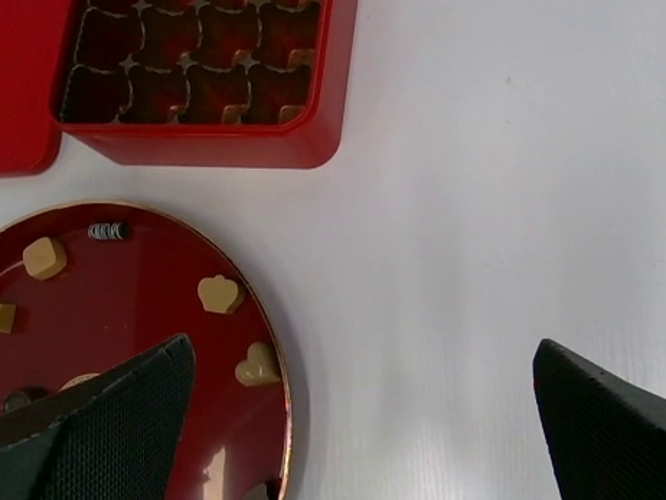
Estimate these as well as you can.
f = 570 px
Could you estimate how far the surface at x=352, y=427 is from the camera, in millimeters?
The depth is 338 millimeters.
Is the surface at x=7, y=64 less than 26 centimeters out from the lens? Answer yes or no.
No.
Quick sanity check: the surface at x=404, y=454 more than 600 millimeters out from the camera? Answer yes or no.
No.
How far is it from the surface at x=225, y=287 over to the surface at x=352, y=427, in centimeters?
Roughly 11.8 centimeters in a straight line.
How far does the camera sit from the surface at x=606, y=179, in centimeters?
Around 33.3 centimeters.
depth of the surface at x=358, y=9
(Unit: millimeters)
407 millimeters from the camera.
